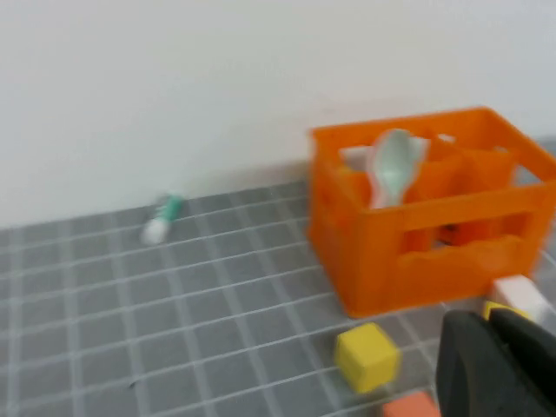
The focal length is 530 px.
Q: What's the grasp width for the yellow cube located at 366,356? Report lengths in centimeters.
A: Approximately 5.0 centimeters.
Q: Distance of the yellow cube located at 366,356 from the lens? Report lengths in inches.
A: Approximately 16.1 inches.
